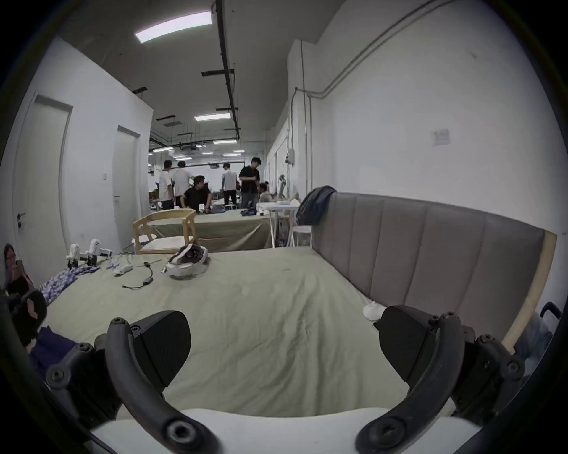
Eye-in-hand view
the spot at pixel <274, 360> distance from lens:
0.33 m
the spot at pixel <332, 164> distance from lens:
3.35 m
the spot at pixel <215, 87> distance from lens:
4.44 m
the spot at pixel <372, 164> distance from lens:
2.15 m
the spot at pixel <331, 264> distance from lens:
0.86 m
